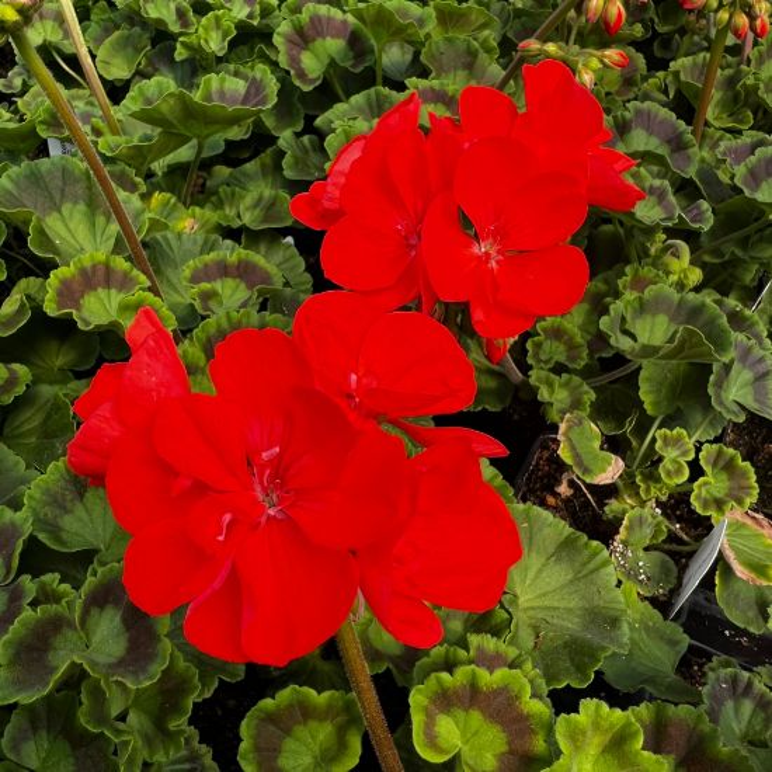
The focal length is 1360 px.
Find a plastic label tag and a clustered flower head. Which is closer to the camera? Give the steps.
Plastic label tag: at (699, 564), depth ≈ 42.4 cm
Clustered flower head: at (299, 482), depth ≈ 28.2 cm
Compare the depths: 28.2 < 42.4
Closer: clustered flower head
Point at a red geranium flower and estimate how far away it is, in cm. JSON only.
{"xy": [253, 504], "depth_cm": 27.7}
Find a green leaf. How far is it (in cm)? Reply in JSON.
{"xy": [563, 600], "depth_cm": 41.1}
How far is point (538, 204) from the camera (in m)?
0.35
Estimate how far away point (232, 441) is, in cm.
27.7
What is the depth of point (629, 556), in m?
0.48
